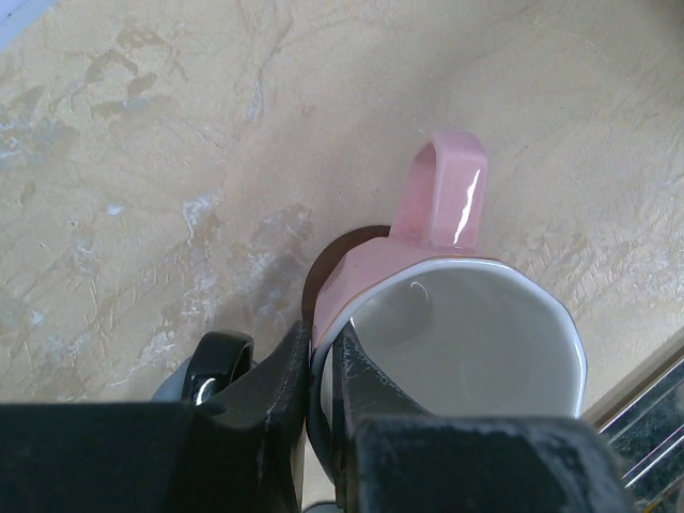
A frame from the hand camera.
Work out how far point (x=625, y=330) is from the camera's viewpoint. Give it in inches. 9.9
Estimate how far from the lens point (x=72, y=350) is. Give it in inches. 9.3
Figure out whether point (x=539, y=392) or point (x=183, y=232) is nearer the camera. point (x=539, y=392)
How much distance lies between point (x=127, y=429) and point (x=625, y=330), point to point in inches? 11.5
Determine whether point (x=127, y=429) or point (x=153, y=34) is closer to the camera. point (x=127, y=429)
